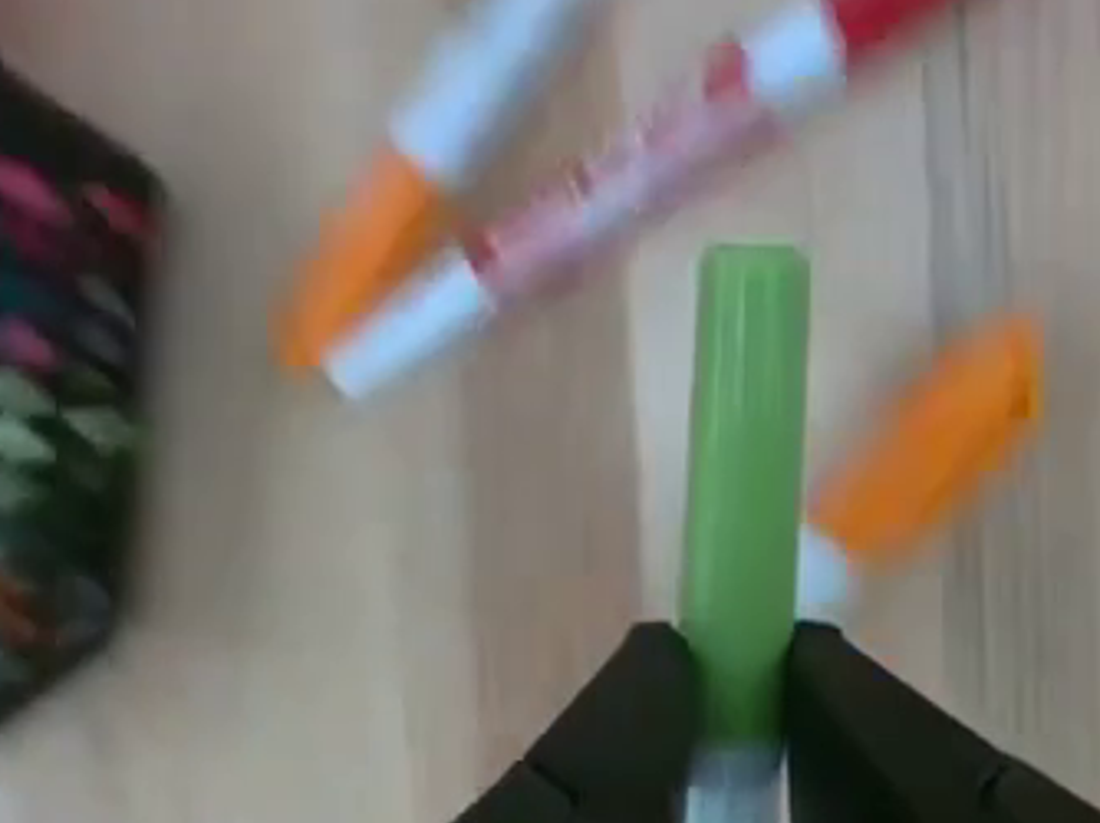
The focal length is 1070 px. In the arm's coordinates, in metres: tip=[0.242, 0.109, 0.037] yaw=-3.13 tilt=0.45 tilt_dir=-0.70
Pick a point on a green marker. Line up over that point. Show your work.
Green marker: pixel (736, 567)
Spot straight below the gripper: (741, 679)
Gap right in the picture ≈ 0.002 m
Gap up in the picture ≈ 0.014 m
Picture right, in the arm's axes = (cos(yaw), sin(yaw)) = (cos(-3.13), sin(-3.13)) = (-1.000, -0.012)
Picture up, in the arm's axes = (-sin(yaw), cos(yaw)) = (0.012, -1.000)
Move = gap right × picture right + gap up × picture up = 0.002 × (-1.000, -0.012) + 0.014 × (0.012, -1.000) = (-0.002, -0.014) m
Goal = tip + move = (0.242, 0.109) + (-0.002, -0.014) = (0.240, 0.095) m
Length of the move = √((-0.002)² + (-0.014)²) = 0.014 m
Lined up before moving (within 0.02 m)? 0.014 < 0.02, so yes
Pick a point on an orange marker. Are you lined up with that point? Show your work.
Orange marker: pixel (960, 419)
Spot straight below the gripper: (741, 679)
Gap right in the picture ≈ 0.018 m
Gap up in the picture ≈ 0.027 m
Picture right, in the arm's axes = (cos(yaw), sin(yaw)) = (cos(-3.13), sin(-3.13)) = (-1.000, -0.012)
Picture up, in the arm's axes = (-sin(yaw), cos(yaw)) = (0.012, -1.000)
Move = gap right × picture right + gap up × picture up = 0.018 × (-1.000, -0.012) + 0.027 × (0.012, -1.000) = (-0.018, -0.027) m
Goal = tip + move = (0.242, 0.109) + (-0.018, -0.027) = (0.224, 0.082) m
Length of the move = √((-0.018)² + (-0.027)²) = 0.032 m
Lined up (within 0.02 m)? 0.032 ≥ 0.02, so no
